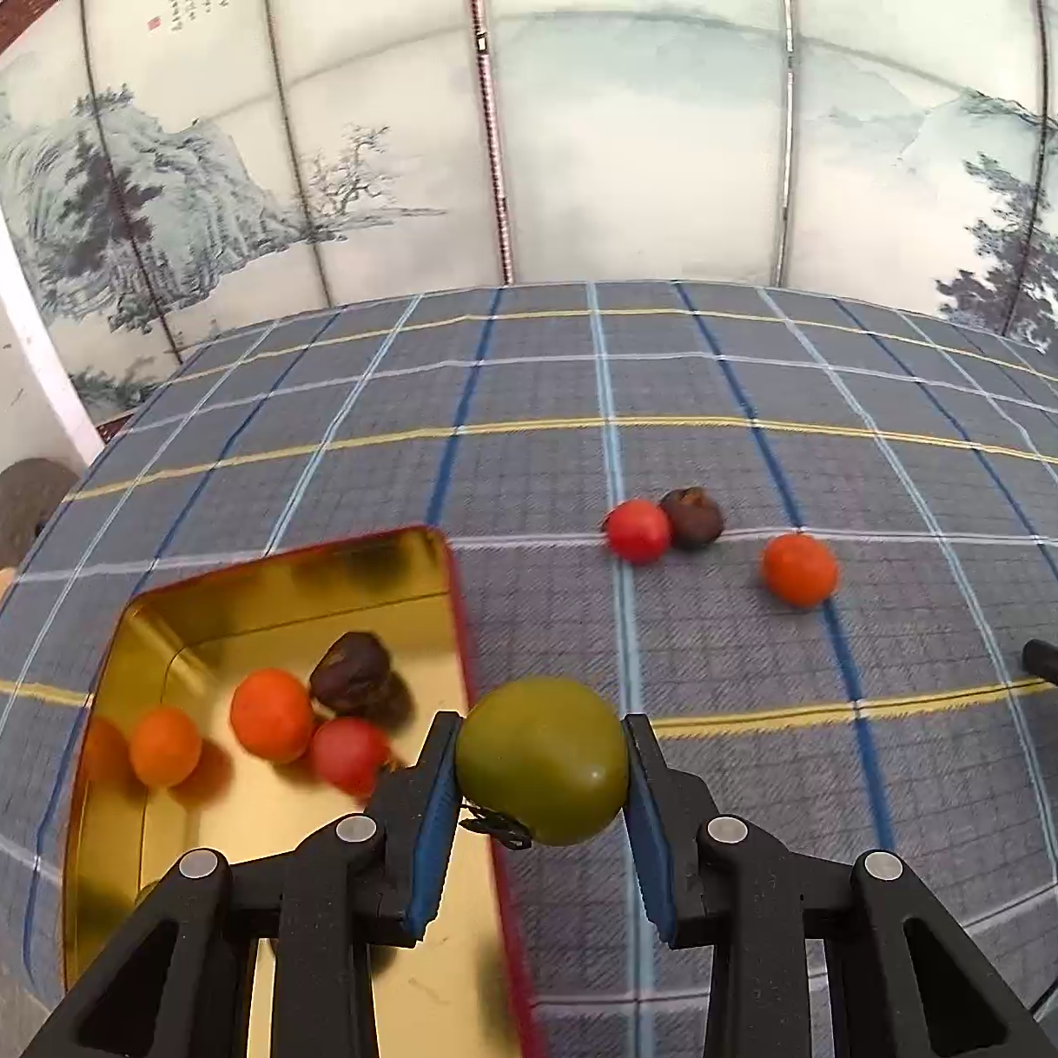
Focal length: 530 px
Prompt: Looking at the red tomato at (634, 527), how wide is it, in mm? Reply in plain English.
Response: A grasp on the red tomato at (634, 527) requires a jaw opening of about 31 millimeters.

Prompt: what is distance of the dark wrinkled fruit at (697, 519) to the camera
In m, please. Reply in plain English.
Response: Seen from the camera, the dark wrinkled fruit at (697, 519) lies at a depth of 0.255 meters.

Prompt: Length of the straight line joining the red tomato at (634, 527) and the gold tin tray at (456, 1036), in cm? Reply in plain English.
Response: distance from the red tomato at (634, 527) to the gold tin tray at (456, 1036) is roughly 22.7 centimeters

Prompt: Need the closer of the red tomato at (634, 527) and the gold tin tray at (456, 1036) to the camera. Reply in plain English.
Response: Looking at the red tomato at (634, 527) and the gold tin tray at (456, 1036), the camera sits closer to the gold tin tray.

